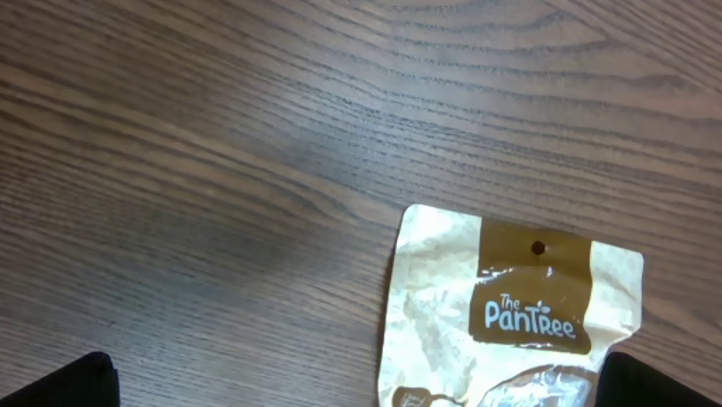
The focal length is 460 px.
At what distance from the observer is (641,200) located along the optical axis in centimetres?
27.1

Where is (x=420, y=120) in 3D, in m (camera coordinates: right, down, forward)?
(0.030, -0.042, 0.235)

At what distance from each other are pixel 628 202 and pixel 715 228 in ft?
0.22

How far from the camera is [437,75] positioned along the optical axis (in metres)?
0.23

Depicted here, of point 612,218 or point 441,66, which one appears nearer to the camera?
point 441,66

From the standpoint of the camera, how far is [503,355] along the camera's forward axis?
262mm

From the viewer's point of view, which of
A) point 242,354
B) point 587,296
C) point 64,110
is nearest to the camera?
point 64,110

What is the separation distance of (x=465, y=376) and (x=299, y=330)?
3.98 inches

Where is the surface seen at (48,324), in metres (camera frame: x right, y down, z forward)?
(-0.155, 0.060, 0.218)

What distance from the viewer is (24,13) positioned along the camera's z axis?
0.19 m

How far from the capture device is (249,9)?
0.21 meters

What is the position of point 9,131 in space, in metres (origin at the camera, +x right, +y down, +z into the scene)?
(-0.157, -0.032, 0.199)

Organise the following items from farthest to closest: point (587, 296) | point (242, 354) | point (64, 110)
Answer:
point (587, 296), point (242, 354), point (64, 110)

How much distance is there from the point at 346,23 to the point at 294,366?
0.592ft

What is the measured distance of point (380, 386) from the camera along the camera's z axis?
0.844 ft

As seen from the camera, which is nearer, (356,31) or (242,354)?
(356,31)

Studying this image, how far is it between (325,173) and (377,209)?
0.03 meters

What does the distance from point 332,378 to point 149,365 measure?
0.321 feet

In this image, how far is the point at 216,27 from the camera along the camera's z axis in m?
0.21

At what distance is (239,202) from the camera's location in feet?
0.74

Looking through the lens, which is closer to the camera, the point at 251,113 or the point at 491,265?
the point at 251,113

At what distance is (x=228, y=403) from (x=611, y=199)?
0.806 feet

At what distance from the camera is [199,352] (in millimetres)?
236
